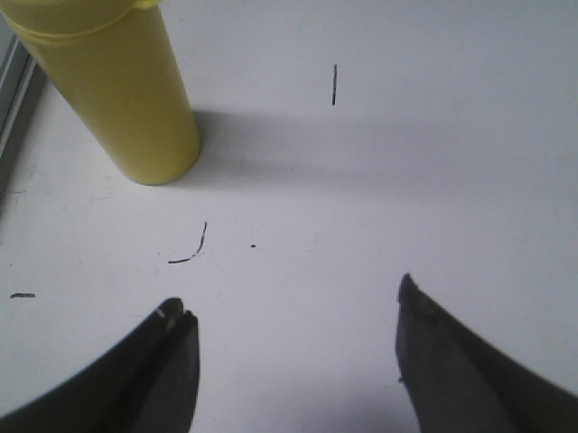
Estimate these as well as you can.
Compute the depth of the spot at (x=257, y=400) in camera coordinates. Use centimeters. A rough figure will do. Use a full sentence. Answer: Measured from the camera, the spot at (x=257, y=400) is 26cm away.
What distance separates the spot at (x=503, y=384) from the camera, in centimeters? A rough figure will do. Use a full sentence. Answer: The spot at (x=503, y=384) sits 7cm from the camera.
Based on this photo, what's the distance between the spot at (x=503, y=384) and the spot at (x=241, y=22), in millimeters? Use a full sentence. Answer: The direct distance between the spot at (x=503, y=384) and the spot at (x=241, y=22) works out to 360mm.
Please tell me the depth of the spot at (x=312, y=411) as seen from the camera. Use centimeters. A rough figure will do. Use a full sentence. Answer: Relative to the camera, the spot at (x=312, y=411) sits at a depth of 26cm.
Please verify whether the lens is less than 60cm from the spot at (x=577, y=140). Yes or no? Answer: Yes
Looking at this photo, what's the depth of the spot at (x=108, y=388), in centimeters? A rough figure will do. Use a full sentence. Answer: From where the picture was taken, the spot at (x=108, y=388) is about 7cm away.
